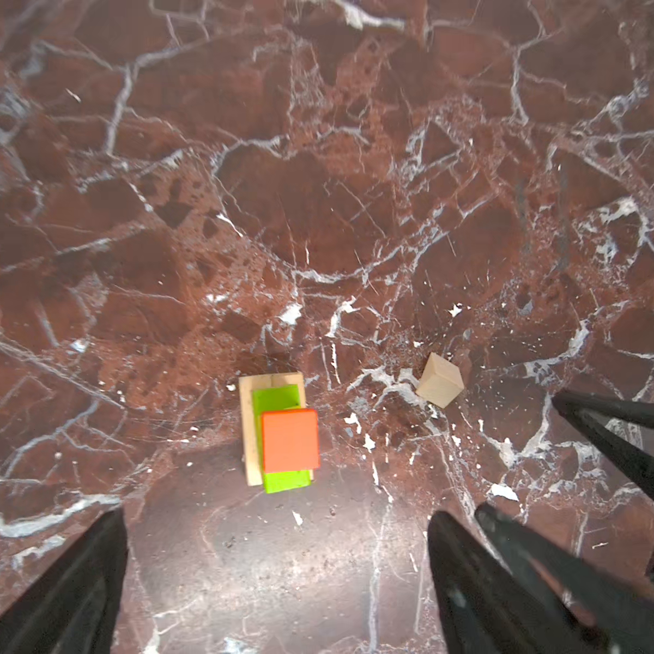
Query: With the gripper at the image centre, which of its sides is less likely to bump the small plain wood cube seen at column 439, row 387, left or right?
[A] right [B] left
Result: B
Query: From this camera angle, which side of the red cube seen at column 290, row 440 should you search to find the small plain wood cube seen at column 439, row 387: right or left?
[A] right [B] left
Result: A
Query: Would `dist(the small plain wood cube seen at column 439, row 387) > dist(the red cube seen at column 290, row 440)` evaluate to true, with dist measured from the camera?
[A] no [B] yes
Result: B
